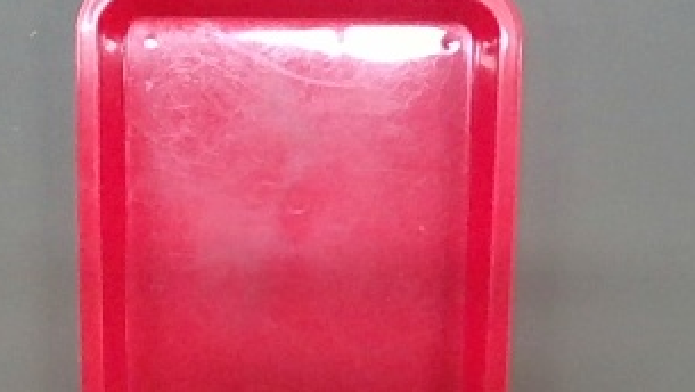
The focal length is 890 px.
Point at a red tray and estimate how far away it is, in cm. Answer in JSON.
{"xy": [295, 142], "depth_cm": 55.7}
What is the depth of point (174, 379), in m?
0.577
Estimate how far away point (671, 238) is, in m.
0.566
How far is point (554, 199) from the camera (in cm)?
56.3
